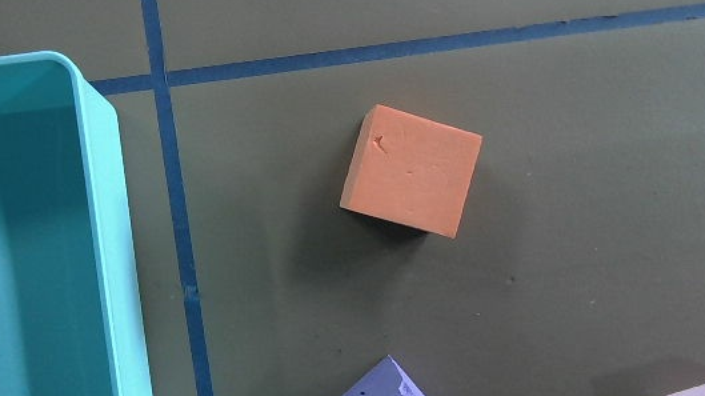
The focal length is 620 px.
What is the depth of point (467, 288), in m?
0.404
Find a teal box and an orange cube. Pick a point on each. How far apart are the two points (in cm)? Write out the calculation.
Teal box: pixel (12, 279), depth ≈ 38.1 cm
Orange cube: pixel (411, 171), depth ≈ 34.3 cm
Gap in the image plane ≈ 24.9 cm
Depth gap = 38.1 − 34.3 = 3.8 cm
Distance = √(gap in the image plane² + depth gap²) = √(24.9² + 3.8²) = 25.2 cm
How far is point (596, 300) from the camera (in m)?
0.411
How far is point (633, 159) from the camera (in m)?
0.412
